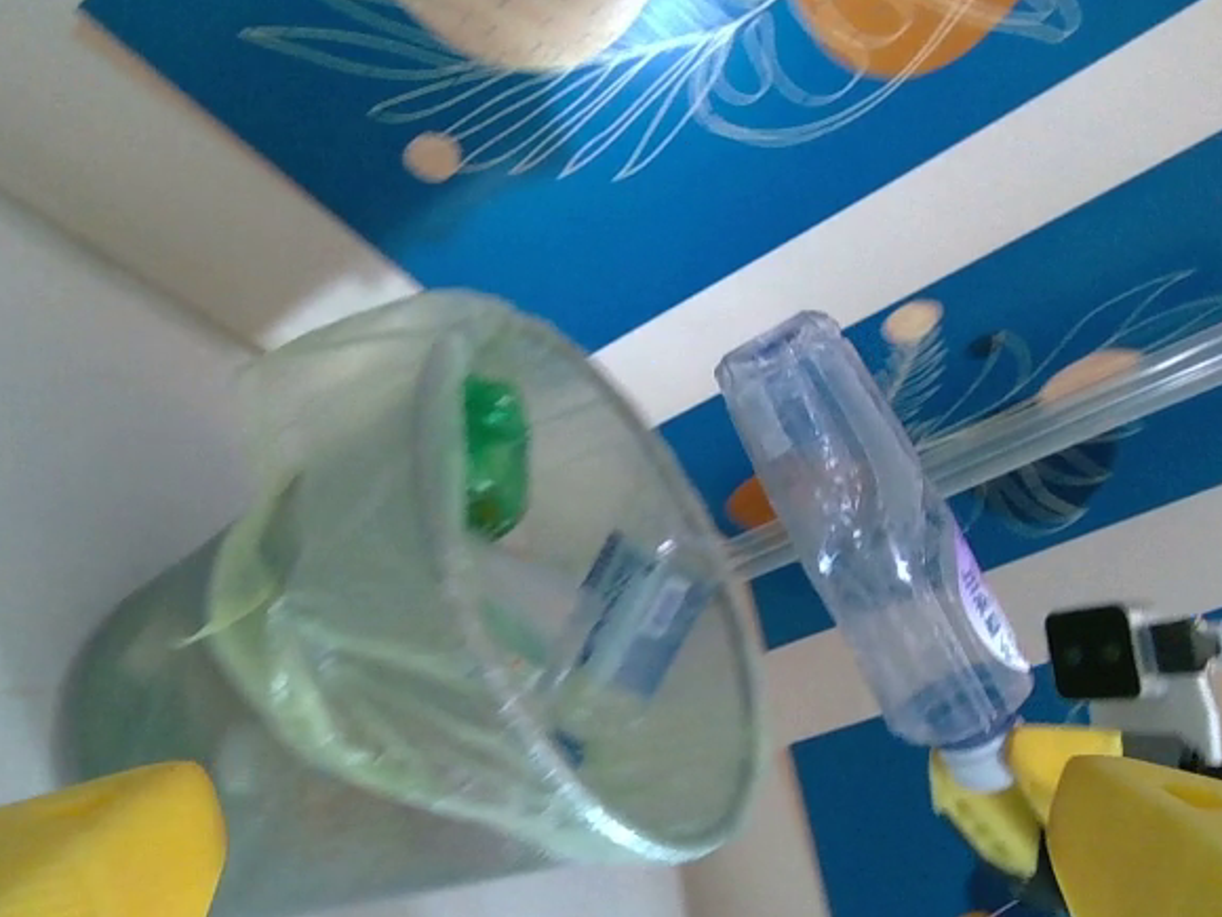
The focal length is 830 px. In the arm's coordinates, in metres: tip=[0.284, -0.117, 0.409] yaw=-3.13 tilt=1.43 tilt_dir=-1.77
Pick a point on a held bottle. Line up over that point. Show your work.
Held bottle: pixel (879, 559)
Where the gripper would land: left of the picture
Error right in the picture ≈ 0.148 m
Error up in the picture ≈ 0.158 m
Picture right, in the arm's axes = (cos(yaw), sin(yaw)) = (cos(-3.13), sin(-3.13)) = (-1.000, -0.012)
Picture up, in the arm's axes = (-sin(yaw), cos(yaw)) = (0.012, -1.000)
Move = error right · picture right + error up · picture up = 0.148 · (-1.000, -0.012) + 0.158 · (0.012, -1.000) = (-0.146, -0.160) m
Goal = tip + move = (0.284, -0.117) + (-0.146, -0.160) = (0.138, -0.277) m
Length of the move = √((-0.146)² + (-0.160)²) = 0.217 m
Already lined up (within 0.02 m)? 0.217 ≥ 0.02, so no
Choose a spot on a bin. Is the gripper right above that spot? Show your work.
Bin: pixel (367, 686)
Where the gripper would land: left of the picture
Error right in the picture ≈ 0.072 m
Error up in the picture ≈ 0.128 m
Picture right, in the arm's axes = (cos(yaw), sin(yaw)) = (cos(-3.13), sin(-3.13)) = (-1.000, -0.012)
Picture up, in the arm's axes = (-sin(yaw), cos(yaw)) = (0.012, -1.000)
Move = error right · picture right + error up · picture up = 0.072 · (-1.000, -0.012) + 0.128 · (0.012, -1.000) = (-0.070, -0.129) m
Goal = tip + move = (0.284, -0.117) + (-0.070, -0.129) = (0.214, -0.246) m
Length of the move = √((-0.070)² + (-0.129)²) = 0.147 m
Lined up (within 0.02 m)? 0.147 ≥ 0.02, so no
